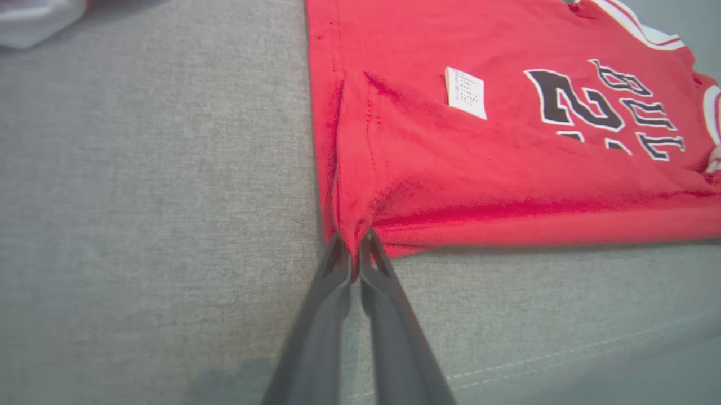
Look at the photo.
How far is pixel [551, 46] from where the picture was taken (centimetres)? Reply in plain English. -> Roughly 19.8 centimetres from the viewpoint.
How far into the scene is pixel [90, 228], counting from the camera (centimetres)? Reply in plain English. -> Close to 9.3 centimetres.
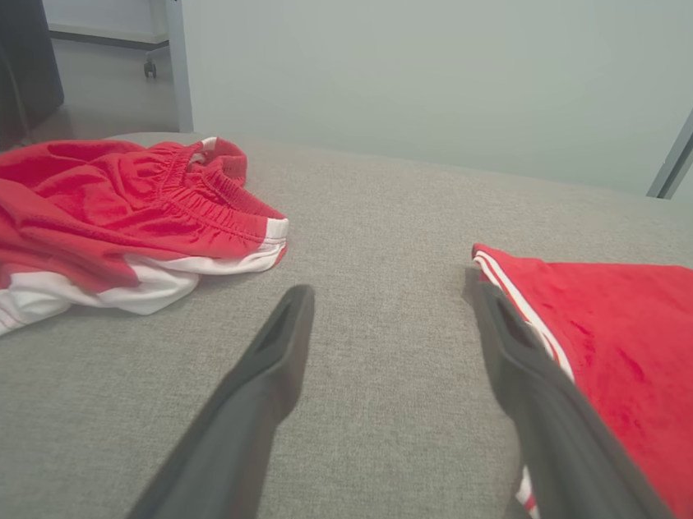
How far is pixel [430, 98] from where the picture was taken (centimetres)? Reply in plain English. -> Roughly 73.1 centimetres from the viewpoint.
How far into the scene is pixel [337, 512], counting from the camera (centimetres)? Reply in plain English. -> Close to 18.1 centimetres.
